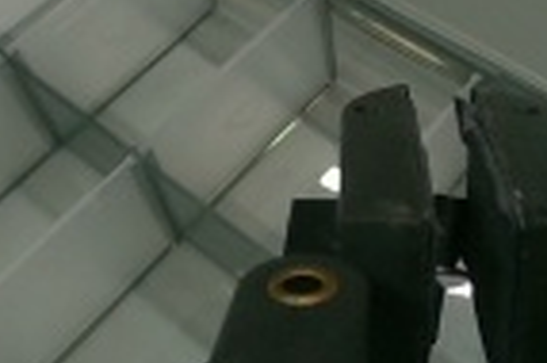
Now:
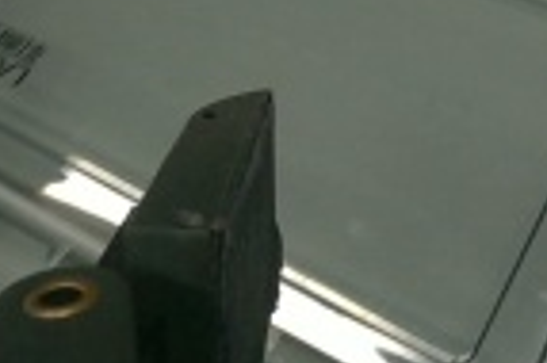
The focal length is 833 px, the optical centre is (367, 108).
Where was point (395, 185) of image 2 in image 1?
out of view
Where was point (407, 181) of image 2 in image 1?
out of view
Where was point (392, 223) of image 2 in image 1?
out of view
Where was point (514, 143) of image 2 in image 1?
out of view
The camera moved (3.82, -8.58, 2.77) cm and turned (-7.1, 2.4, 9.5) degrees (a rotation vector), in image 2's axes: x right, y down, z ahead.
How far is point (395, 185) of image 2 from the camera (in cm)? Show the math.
Match in image 1: out of view, so can't triangulate
Estimated depth: about 21.7 cm
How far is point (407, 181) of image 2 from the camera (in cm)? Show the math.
Match in image 1: out of view, so can't triangulate
Estimated depth: about 21.7 cm
